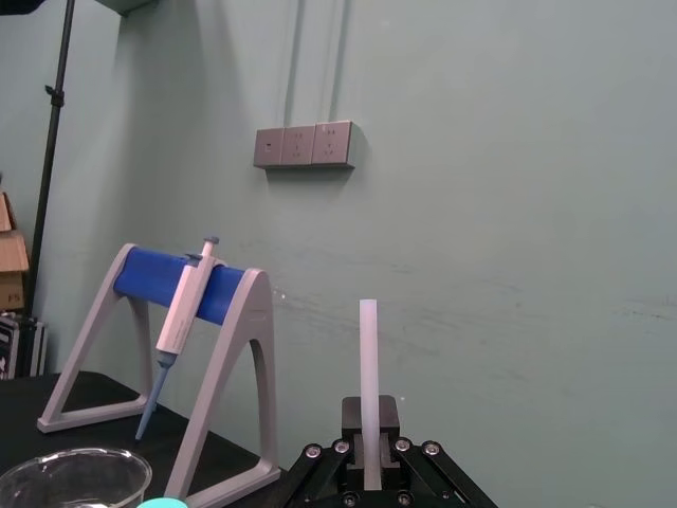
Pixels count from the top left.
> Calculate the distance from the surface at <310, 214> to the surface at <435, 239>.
About 294 mm
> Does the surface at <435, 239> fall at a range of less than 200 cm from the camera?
Yep
